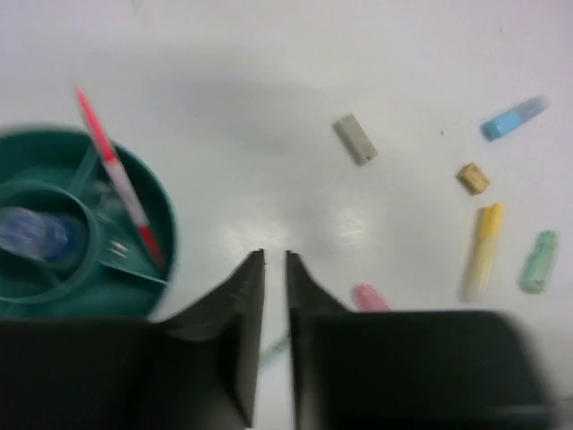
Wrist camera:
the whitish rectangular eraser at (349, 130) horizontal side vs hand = right
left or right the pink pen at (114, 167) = left
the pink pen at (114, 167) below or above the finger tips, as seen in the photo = above
